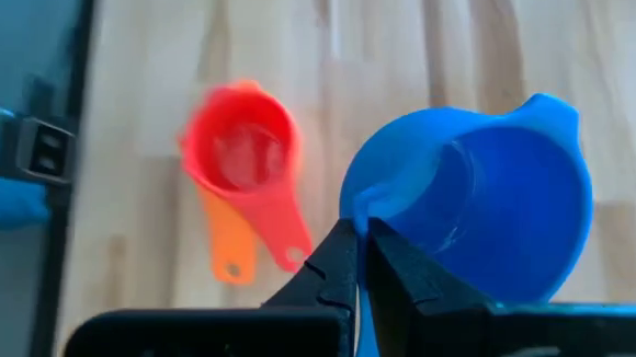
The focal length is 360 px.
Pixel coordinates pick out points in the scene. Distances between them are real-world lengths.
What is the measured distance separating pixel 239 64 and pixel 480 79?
224 millimetres

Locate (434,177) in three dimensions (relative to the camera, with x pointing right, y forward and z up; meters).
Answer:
(0.050, 0.150, 0.000)

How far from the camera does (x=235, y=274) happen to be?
0.258 metres

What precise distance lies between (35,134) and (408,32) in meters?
0.326

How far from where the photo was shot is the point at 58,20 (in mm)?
345

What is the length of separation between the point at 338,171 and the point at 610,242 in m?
0.236

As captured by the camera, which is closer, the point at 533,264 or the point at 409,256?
the point at 409,256

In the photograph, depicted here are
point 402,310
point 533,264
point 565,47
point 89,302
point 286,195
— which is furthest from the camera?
point 565,47

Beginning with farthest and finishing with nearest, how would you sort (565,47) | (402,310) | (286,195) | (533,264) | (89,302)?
(565,47)
(89,302)
(286,195)
(533,264)
(402,310)

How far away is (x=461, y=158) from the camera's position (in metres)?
0.147

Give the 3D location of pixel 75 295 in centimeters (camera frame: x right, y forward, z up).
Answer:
(-20.3, 30.1, -9.8)

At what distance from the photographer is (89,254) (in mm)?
306

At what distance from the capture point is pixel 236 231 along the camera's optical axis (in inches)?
9.97

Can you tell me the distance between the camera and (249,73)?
1.082 feet

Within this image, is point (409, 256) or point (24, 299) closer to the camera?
point (409, 256)

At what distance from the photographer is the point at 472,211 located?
15.1 centimetres

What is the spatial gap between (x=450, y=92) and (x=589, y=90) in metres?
0.127

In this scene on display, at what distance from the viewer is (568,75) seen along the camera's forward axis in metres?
0.317

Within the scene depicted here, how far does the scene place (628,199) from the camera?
0.295 meters

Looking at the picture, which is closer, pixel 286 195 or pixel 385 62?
pixel 286 195

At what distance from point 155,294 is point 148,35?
0.239 m

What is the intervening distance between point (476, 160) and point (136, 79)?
31.4 cm

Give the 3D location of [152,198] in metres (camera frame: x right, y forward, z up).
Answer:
(-0.144, 0.313, -0.018)
